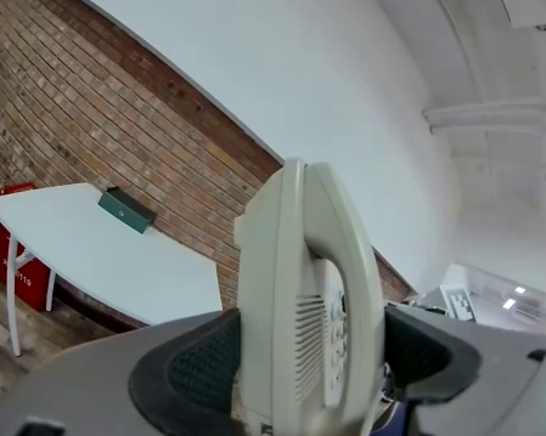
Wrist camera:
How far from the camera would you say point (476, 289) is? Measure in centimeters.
175 cm

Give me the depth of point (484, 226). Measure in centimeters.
158 cm

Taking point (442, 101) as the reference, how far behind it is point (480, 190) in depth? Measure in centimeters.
34 cm

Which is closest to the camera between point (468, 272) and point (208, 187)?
point (208, 187)

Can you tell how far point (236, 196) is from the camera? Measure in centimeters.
104 cm

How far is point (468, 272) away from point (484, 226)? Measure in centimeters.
75 cm

